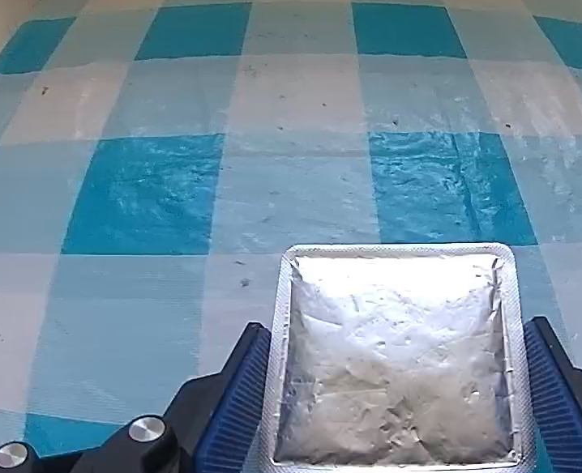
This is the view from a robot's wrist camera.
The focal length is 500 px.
**Question:** Please determine whether the spot at pixel column 344, row 69 is closer to the camera than the spot at pixel column 415, row 377. Yes or no?
**Answer:** No.

**Question:** From the camera's point of view, how much farther is the spot at pixel column 505, row 154 than the spot at pixel column 79, row 289, in cm? Round it.
**Answer:** 3 centimetres.

**Question:** Now find how far the spot at pixel column 19, row 330 is from the spot at pixel column 344, row 69. I need it in cm. Round it.
**Answer:** 17 centimetres.

**Question:** how far away is the spot at pixel column 563, row 148 from the camera in this shot
I need it in cm. Round it.
**Answer:** 18 centimetres.

